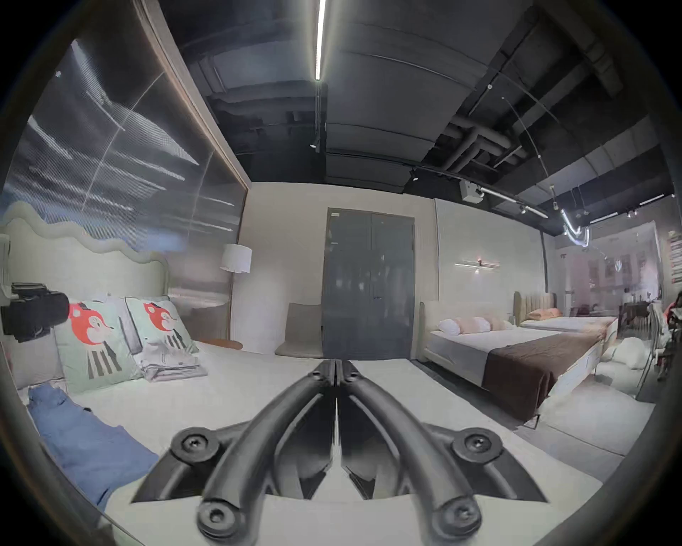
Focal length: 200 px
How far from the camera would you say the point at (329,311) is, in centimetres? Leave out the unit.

290.5

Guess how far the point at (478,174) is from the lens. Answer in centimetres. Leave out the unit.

332.8

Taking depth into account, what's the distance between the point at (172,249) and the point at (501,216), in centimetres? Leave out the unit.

554.1

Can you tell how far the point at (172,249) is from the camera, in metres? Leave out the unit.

1.415

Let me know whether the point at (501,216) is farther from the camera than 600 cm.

No.

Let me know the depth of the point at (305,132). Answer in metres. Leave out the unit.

2.990

